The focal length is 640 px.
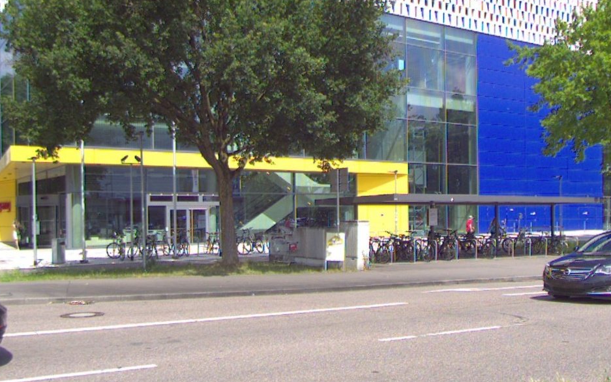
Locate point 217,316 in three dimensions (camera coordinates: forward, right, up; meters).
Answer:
(9.64, -1.34, -1.83)

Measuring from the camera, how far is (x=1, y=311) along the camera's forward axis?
6.47m

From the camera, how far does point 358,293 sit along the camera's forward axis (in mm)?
13304

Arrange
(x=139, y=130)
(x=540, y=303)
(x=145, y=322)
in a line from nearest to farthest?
1. (x=145, y=322)
2. (x=540, y=303)
3. (x=139, y=130)

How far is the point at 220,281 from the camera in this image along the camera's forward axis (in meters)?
15.2

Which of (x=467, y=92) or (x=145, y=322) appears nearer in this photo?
(x=145, y=322)

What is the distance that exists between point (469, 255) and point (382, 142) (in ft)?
128

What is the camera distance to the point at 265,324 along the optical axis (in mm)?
8792

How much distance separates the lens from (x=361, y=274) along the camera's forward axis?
57.9 ft

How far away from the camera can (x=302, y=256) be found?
79.1 ft

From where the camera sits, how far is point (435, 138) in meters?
61.9

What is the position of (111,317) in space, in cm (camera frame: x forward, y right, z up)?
(963, -298, -185)

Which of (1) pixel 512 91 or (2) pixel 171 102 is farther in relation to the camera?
(1) pixel 512 91

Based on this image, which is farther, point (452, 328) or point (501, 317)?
point (501, 317)

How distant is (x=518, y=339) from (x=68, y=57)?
1239 cm

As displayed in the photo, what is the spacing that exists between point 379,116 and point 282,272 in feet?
24.7

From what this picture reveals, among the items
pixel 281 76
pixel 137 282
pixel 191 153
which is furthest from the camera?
pixel 191 153

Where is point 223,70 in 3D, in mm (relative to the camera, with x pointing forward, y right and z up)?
(14994, -1937, 2693)

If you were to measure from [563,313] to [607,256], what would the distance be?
369 cm

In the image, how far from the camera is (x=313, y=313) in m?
9.99

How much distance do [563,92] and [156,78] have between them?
66.0 ft

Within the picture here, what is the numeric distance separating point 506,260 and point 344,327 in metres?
17.4

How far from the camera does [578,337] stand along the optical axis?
25.1ft
